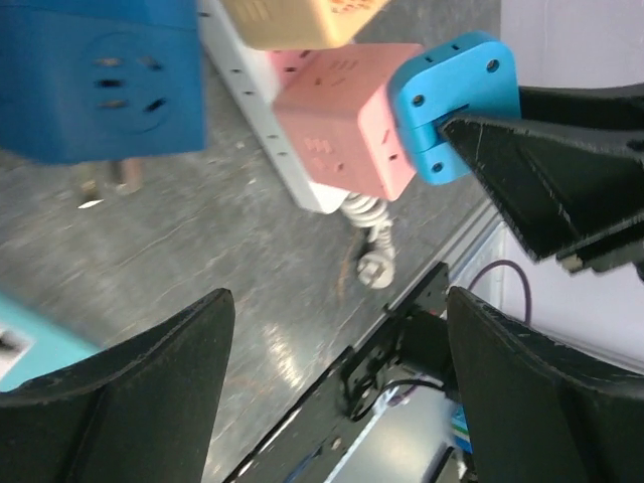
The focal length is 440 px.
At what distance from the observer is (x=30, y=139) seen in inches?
5.38

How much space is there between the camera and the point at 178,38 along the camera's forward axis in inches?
6.02

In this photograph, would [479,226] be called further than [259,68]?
Yes

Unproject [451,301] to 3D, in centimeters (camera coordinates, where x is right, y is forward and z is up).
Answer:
(4.2, 13.9, -1.9)

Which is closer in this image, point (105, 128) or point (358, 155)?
point (105, 128)

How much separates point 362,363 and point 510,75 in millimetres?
291

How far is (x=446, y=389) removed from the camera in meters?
0.406

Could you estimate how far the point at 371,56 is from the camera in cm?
22.2

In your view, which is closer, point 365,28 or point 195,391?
point 195,391

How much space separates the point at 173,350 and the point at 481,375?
75 mm

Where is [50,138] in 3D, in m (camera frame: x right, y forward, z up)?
(-0.080, 0.133, 0.031)

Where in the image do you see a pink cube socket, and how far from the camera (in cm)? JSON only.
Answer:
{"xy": [338, 126], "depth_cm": 21.3}

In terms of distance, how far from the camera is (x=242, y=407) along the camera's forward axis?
0.313 meters

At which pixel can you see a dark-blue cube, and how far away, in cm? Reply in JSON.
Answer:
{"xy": [81, 75], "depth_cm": 13.3}

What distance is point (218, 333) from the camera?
0.131 m

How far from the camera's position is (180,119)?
0.160 metres

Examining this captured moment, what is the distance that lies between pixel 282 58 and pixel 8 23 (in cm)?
12.5

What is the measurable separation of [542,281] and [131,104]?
700 millimetres

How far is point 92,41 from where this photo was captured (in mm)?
133
